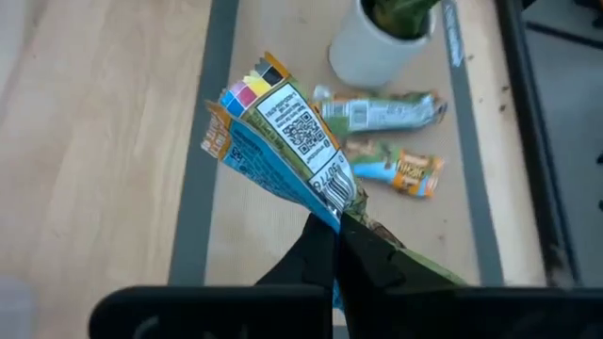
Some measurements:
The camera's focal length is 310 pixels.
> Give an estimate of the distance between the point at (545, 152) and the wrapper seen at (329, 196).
Approximately 0.350 m
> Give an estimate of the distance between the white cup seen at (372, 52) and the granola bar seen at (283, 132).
Approximately 0.201 m
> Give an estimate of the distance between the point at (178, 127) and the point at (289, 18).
Approximately 0.164 m
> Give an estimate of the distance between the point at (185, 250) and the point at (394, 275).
Approximately 0.202 m
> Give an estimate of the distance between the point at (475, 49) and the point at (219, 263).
Approximately 0.380 m
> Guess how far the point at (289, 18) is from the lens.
Approximately 0.316 m
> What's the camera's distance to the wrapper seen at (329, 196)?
Approximately 0.095 m
